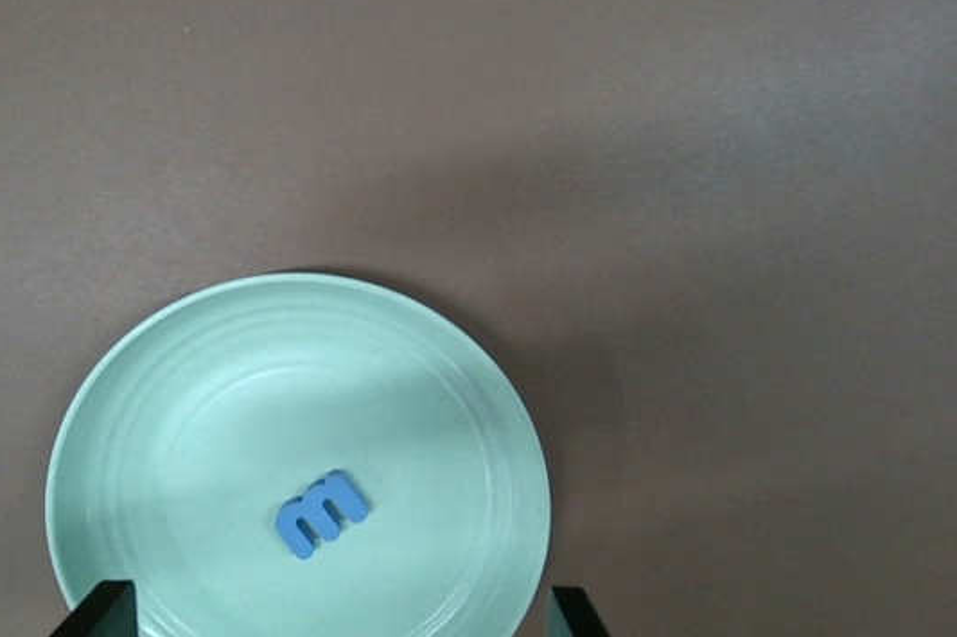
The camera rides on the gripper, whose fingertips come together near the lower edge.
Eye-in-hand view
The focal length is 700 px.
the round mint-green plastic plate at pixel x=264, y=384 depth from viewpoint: 29 centimetres.
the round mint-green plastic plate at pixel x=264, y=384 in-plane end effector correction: 4 centimetres to the left, then 4 centimetres up.
